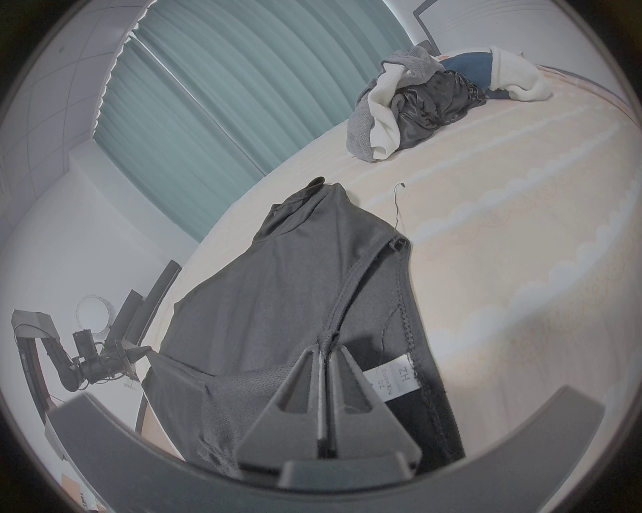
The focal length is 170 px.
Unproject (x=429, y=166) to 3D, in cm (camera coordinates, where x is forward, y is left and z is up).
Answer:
(16.3, -12.3, 10.2)

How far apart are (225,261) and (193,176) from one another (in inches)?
71.93

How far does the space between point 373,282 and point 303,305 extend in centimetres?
6.0

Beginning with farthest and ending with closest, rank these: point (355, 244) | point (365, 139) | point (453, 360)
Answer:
point (365, 139), point (355, 244), point (453, 360)

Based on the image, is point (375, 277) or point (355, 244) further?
point (355, 244)

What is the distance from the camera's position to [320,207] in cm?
22.8

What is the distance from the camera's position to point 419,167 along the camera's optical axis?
0.563 feet

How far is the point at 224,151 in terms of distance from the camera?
1351 mm

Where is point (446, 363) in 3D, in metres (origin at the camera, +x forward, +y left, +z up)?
(0.064, -0.061, -0.052)

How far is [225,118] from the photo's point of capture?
113.7cm

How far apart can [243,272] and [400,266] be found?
9.30 inches

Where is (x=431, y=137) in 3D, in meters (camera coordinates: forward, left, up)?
(0.202, -0.167, 0.179)

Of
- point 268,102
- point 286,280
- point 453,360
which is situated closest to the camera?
point 453,360

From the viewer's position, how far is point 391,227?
0.136 metres

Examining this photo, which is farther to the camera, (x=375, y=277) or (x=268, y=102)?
(x=268, y=102)

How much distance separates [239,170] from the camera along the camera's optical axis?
149.7 centimetres

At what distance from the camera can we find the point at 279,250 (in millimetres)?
235

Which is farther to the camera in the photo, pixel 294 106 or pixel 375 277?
pixel 294 106

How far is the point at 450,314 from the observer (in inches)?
3.04

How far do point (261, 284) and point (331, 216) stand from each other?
4.67 inches

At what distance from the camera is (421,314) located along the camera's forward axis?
8.7cm

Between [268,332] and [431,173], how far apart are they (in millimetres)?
224

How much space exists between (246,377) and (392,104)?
1.218 feet
